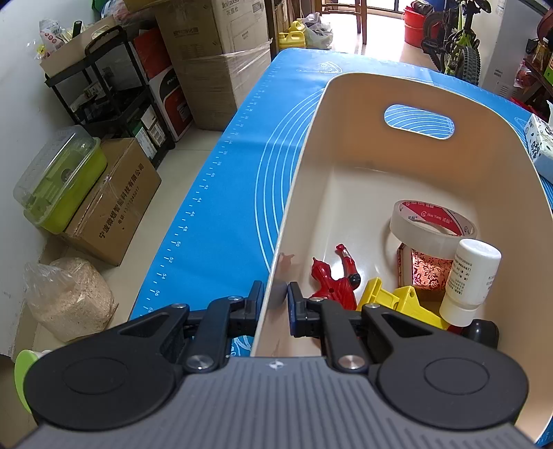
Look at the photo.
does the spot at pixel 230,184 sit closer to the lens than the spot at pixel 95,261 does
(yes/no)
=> yes
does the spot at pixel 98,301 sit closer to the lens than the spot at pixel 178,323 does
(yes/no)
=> no
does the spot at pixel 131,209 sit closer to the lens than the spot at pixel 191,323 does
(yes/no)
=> no
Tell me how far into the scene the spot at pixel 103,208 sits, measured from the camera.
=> 66.4 cm
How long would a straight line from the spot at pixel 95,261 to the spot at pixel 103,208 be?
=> 25.6 cm
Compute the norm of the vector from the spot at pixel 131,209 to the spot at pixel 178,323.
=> 86.8 cm
